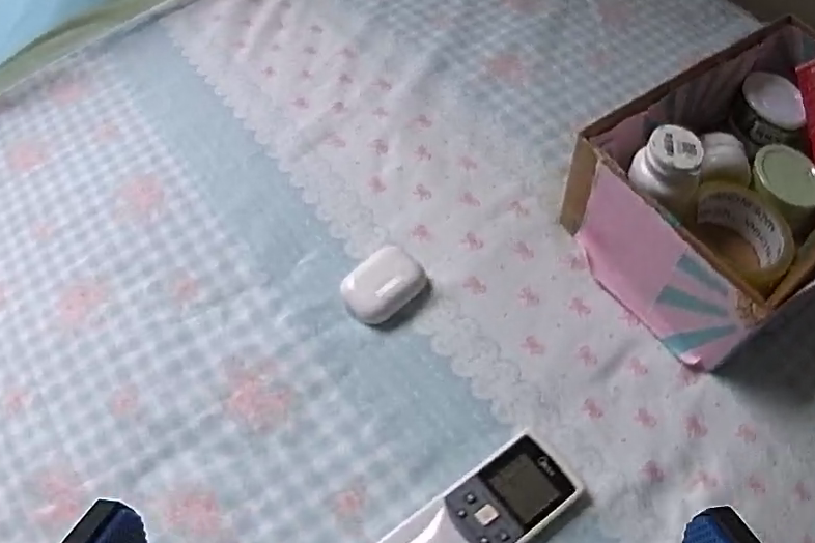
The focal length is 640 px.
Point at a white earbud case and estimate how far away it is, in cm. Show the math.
Position in the image: (384, 284)
Edges: (350, 312), (415, 260)
Size in pixels = √((415 − 350)² + (312 − 260)²) = 83 px
Actual size ≈ 6.0 cm
Distance = focal length × actual size ÷ size in pixels = 640 × 6.0 ÷ 83 = 46.3 cm
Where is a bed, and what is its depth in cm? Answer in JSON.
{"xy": [105, 336], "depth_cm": 44.6}
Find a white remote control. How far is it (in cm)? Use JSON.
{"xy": [462, 535], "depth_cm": 37.1}
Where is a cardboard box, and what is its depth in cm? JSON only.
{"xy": [634, 243], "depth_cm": 41.4}
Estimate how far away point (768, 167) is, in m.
0.47
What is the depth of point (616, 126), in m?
0.42
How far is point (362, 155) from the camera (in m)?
0.52
